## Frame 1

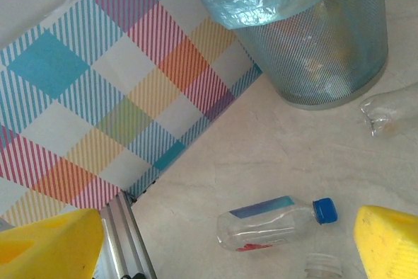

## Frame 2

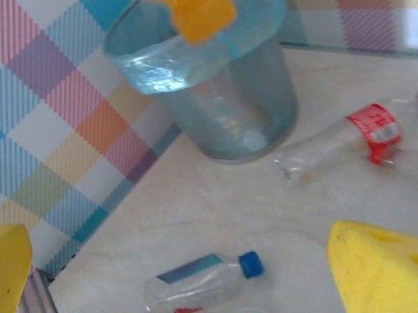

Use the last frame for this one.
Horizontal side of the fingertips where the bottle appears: right
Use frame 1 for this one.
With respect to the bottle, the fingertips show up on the left side of the frame.
